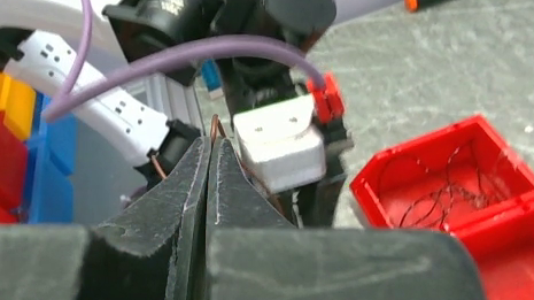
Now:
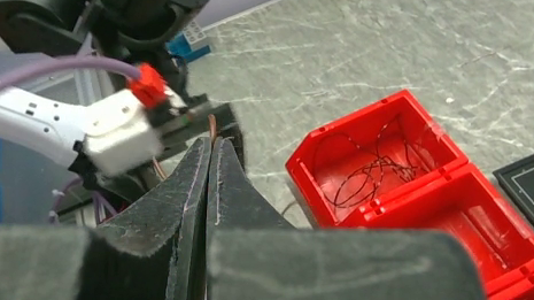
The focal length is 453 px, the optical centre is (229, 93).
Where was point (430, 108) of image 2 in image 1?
[506, 136]
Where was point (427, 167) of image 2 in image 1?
[502, 196]
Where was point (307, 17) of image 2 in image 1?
[376, 41]
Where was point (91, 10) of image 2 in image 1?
moved
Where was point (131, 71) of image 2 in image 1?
moved
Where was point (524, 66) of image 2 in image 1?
out of view
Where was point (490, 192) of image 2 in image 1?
out of view
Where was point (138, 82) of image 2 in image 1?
moved
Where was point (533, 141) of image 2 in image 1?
out of view
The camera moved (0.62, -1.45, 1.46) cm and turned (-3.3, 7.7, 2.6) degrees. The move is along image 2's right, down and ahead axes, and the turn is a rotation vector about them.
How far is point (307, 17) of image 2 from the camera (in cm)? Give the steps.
Same point in image 1: (376, 41)
Lens distortion: small
Corrected for the turn = (376, 41) rotated by (3.3, -7.7, -2.6) degrees = (309, 11)
Parallax in y = 11 − 17 = -6 px, too small to triangulate
Depth by eye ≈ 80.0 cm
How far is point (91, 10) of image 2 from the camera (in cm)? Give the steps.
Same point in image 1: it moved, so can't triangulate
Depth by eye ≈ 34.0 cm
